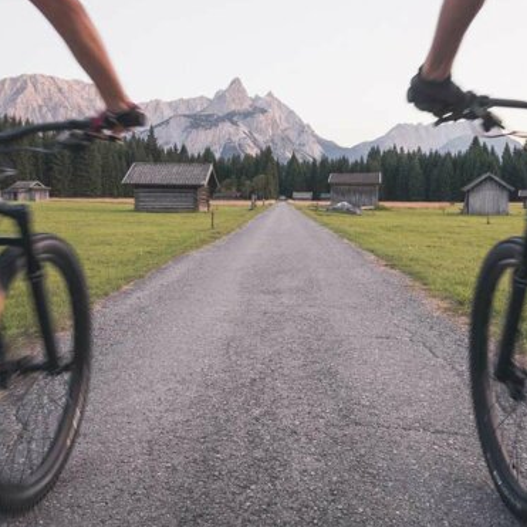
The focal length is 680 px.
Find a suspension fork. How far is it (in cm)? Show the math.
Pixel: (33, 280)
Opposite edges: (14, 205), (49, 371)
Size in the image = sqrt((49 - 14)**2 + (371 - 205)**2) = 170 px
Actual size ~ 48.9 cm
Distance = focal length * actual size / size in the image = 680 * 48.9 / 170 = 195.6 cm
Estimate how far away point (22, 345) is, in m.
2.051
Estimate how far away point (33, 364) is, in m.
2.052
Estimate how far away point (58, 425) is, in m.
2.065
